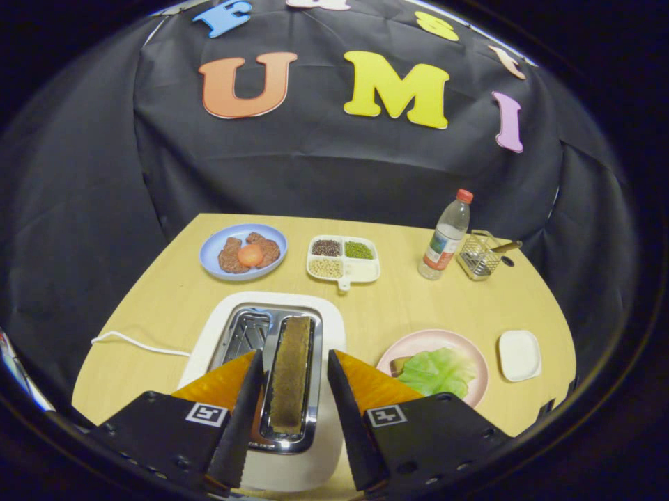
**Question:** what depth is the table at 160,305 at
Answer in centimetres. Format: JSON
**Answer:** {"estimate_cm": 30.4}

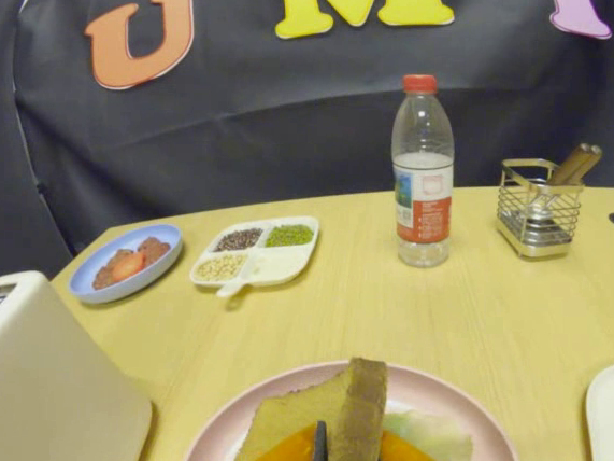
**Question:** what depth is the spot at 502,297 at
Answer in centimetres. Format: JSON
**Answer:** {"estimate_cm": 31.3}

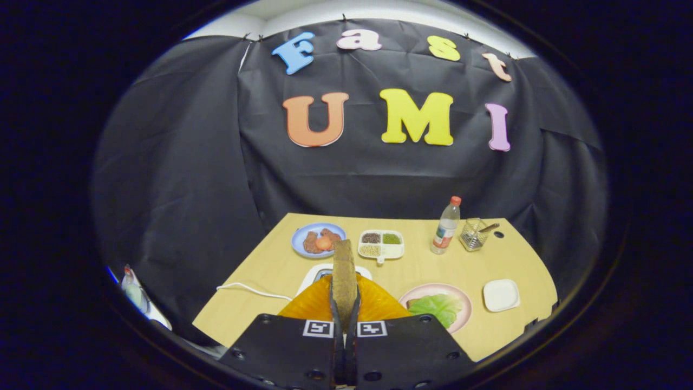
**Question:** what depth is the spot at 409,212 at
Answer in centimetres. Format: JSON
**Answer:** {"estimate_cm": 88.4}

